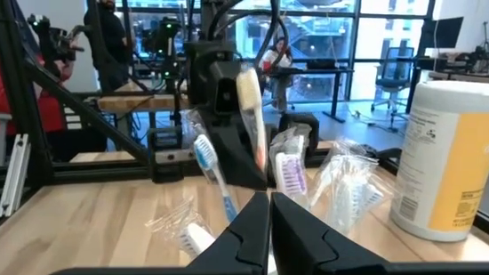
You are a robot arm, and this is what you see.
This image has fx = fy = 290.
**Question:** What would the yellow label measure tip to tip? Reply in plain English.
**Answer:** Estimated 16.3 centimeters.

